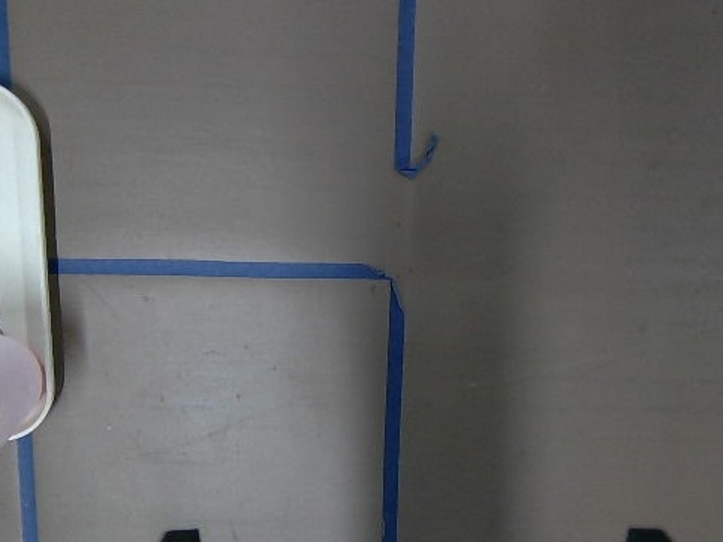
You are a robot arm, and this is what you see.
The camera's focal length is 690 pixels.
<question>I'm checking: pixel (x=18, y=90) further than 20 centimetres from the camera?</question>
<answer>yes</answer>
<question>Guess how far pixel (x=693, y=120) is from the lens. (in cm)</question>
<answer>about 43.1 centimetres</answer>
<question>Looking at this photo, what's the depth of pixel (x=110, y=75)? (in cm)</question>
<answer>about 41.9 centimetres</answer>
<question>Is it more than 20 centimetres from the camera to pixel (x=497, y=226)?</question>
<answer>yes</answer>
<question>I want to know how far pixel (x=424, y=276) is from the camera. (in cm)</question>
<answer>about 44.1 centimetres</answer>
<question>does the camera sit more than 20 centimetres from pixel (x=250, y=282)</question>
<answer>yes</answer>
